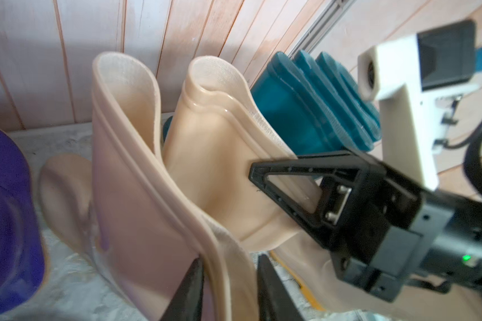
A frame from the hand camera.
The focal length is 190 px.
Q: How far forward, along the gripper's axis, is the beige rain boot at x=419, y=305 from the tips of the jaws?
A: about 3.0 inches
Q: Using the camera on my hand, how far up or down is the beige rain boot at x=419, y=305 from where I point?
A: 7.5 inches down
Q: The beige rain boot at x=419, y=305 left of the gripper? Return a boolean.
A: false
